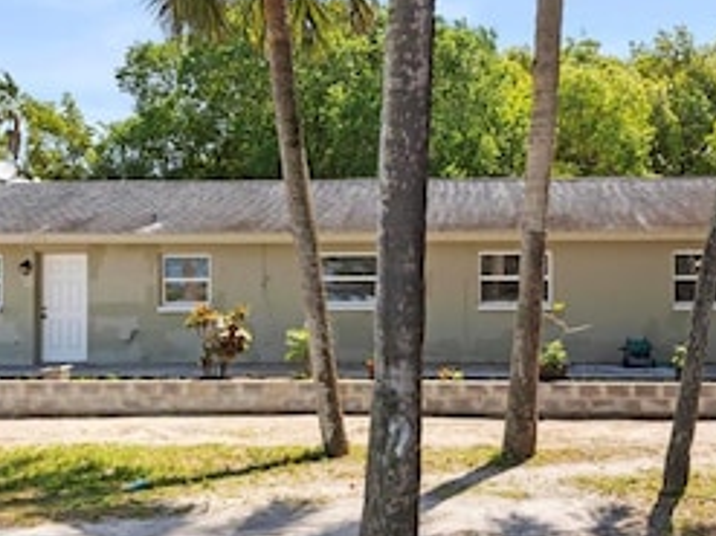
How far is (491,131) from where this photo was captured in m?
31.5

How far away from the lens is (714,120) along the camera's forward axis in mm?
36251

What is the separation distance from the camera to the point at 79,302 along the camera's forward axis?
18.7 metres

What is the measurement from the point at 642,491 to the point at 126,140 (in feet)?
94.5

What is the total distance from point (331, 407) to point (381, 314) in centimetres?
592

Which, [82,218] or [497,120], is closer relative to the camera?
[82,218]

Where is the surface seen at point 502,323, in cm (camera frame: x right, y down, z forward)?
(275, 104, 1772)

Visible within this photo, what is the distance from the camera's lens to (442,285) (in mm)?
17832

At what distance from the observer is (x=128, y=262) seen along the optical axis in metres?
18.5

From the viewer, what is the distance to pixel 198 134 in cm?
3348

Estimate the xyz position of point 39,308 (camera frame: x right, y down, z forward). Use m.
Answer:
(-6.05, 0.79, 18.78)

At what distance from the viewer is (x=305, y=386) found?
13789 mm

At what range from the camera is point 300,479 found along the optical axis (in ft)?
31.1

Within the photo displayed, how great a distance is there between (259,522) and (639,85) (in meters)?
30.4

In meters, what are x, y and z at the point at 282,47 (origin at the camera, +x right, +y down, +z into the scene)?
(-0.75, -2.26, 9.94)

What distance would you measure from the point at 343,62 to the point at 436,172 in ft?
15.7

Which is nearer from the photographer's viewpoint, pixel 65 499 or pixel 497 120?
pixel 65 499

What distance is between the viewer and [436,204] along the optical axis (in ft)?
62.6

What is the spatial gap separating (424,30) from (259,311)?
13.9 meters

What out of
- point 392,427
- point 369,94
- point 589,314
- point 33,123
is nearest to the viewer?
point 392,427

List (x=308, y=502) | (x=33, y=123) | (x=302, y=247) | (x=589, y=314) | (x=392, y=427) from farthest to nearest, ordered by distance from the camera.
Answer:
(x=33, y=123)
(x=589, y=314)
(x=302, y=247)
(x=308, y=502)
(x=392, y=427)

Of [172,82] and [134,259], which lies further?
[172,82]

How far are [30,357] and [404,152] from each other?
15619mm
